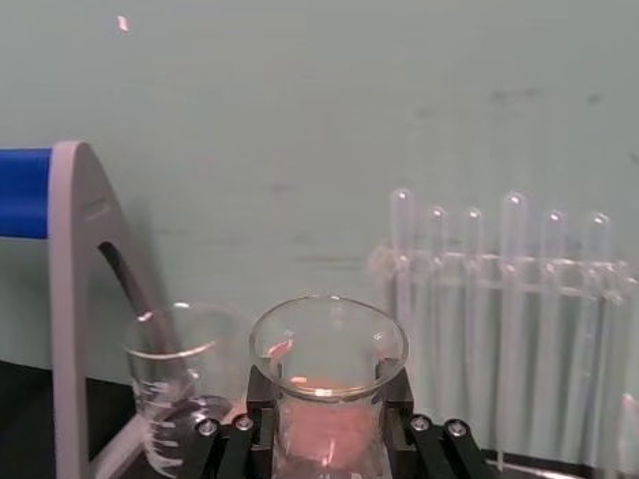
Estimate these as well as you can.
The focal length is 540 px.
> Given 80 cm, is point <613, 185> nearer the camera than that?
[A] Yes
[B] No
A
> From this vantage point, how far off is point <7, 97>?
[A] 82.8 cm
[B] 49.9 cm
B
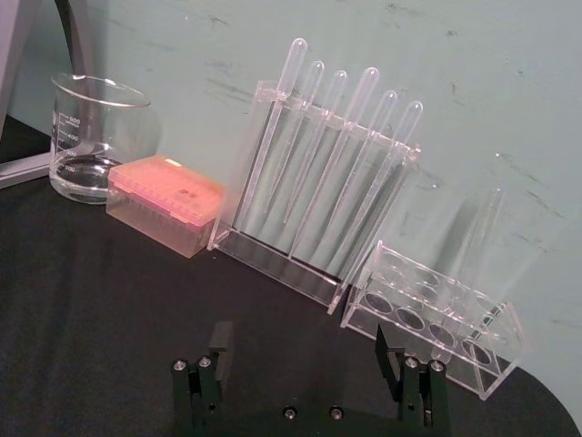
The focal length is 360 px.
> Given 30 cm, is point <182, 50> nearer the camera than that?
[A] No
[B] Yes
A
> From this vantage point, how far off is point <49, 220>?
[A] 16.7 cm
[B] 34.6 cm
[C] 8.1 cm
B
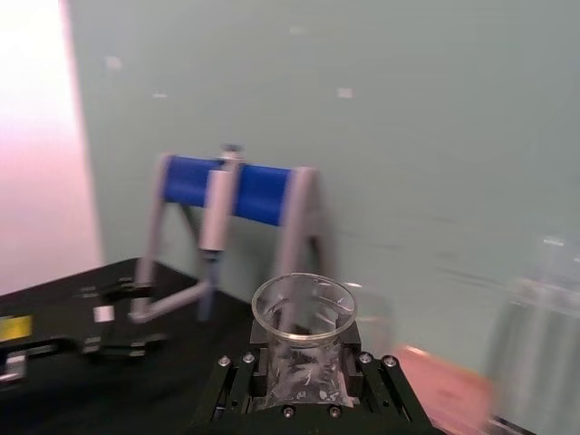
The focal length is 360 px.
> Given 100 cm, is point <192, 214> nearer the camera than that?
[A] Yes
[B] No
A
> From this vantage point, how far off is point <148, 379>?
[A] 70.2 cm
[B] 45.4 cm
B
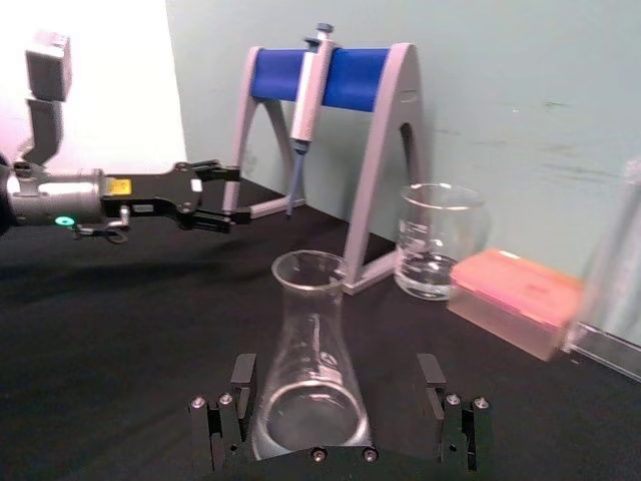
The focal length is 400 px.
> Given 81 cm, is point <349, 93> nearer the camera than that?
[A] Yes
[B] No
A
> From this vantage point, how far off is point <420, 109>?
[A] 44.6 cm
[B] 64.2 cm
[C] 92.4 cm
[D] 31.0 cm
A
